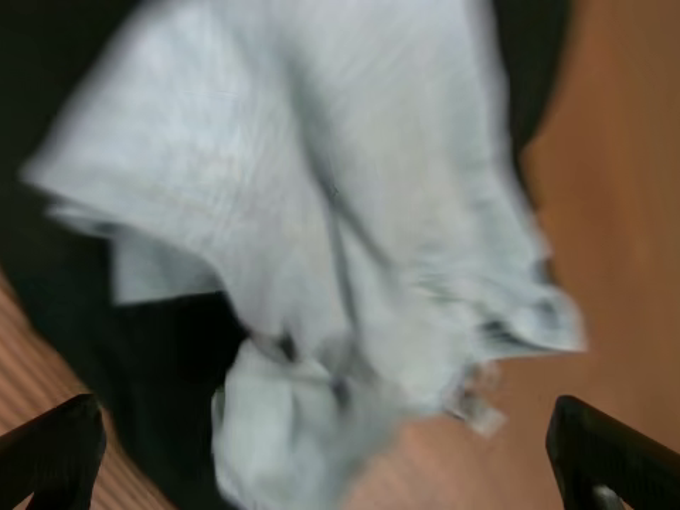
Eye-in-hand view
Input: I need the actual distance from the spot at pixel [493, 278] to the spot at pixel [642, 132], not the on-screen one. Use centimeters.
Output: 36.7 cm
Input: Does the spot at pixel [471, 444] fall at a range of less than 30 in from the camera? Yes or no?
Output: yes
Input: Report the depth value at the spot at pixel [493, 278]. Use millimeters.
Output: 209 mm
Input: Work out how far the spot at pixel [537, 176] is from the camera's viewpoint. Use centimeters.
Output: 40.7 cm
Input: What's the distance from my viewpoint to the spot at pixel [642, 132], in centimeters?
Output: 46.1 cm
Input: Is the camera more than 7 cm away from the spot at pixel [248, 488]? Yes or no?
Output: yes
